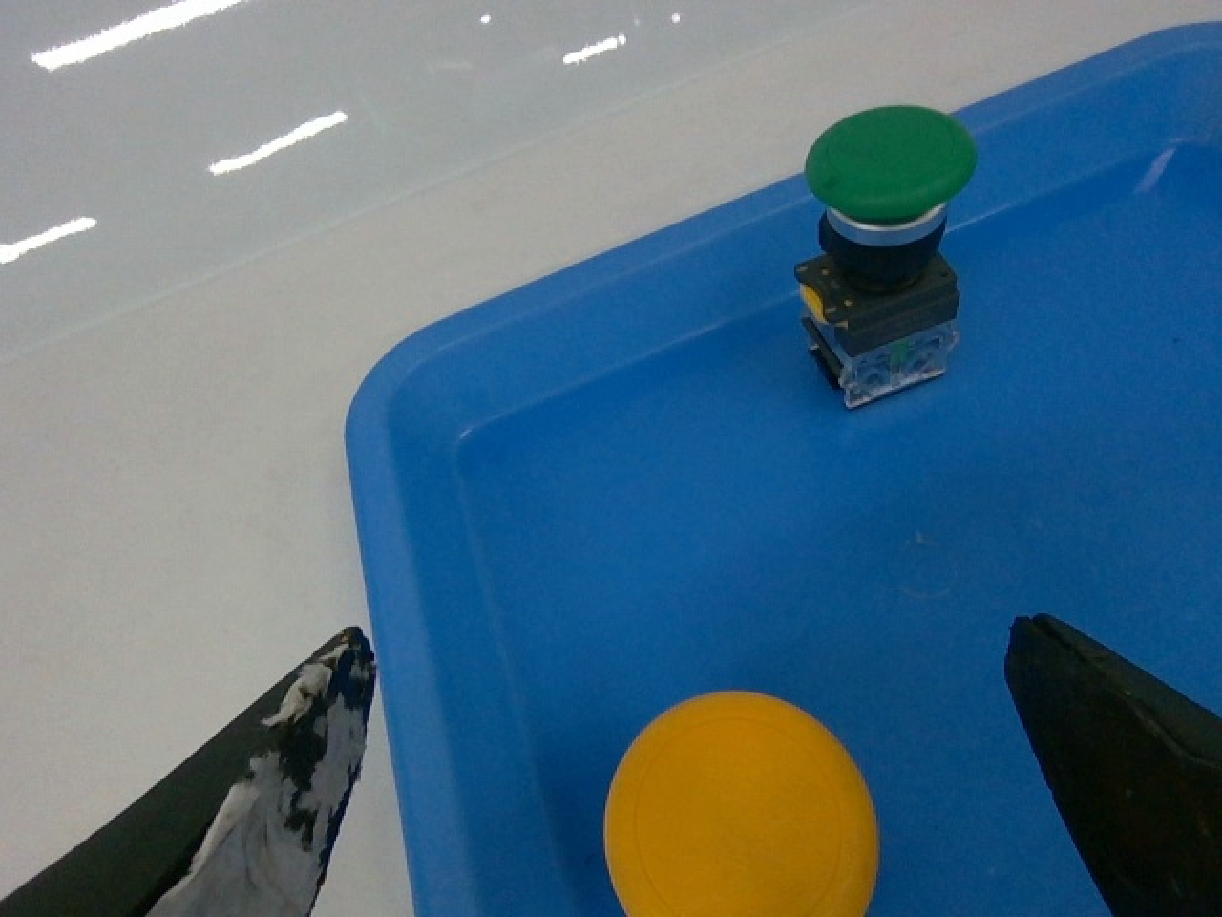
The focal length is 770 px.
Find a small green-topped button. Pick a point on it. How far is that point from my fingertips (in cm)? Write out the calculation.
Where the fingertips would meet: pixel (692, 650), depth ≈ 10.0 cm
Small green-topped button: pixel (884, 163), depth ≈ 17.9 cm
Forward = object depth - fingertip depth = 17.9 - 10.0 = 7.9 cm
Right of the fingertips ≈ 5.2 cm
Down from the fingertips ≈ -9.7 cm
Distance = √(forward² + right² + down²) = √(7.9² + 5.2² + (-9.7)²) = 13.5 cm
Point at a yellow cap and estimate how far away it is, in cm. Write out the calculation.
Position in the image: (739, 810)
Edges: (608, 804), (871, 804)
Span in the image = 871 - 608 = 263 px
Physical span ≈ 3.7 cm
Depth = focal length × physical span / span in the image = 770 × 3.7 / 263 = 10.8 cm
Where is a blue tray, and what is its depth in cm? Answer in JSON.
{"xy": [625, 507], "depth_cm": 23.4}
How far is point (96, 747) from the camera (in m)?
0.228
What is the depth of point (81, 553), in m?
0.274
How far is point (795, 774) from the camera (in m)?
0.108
